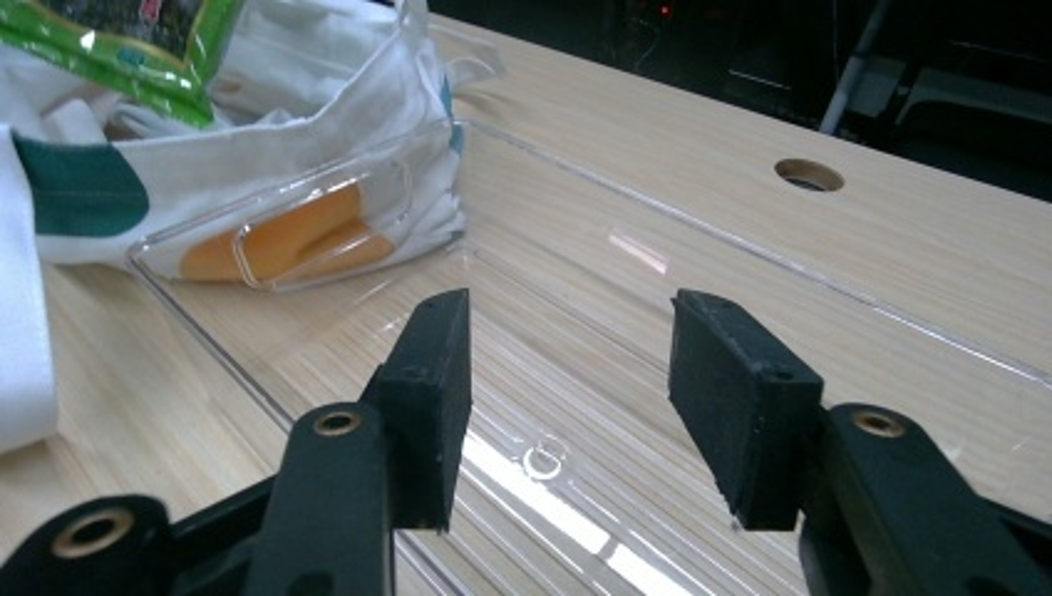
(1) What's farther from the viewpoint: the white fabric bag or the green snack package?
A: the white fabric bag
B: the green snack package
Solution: B
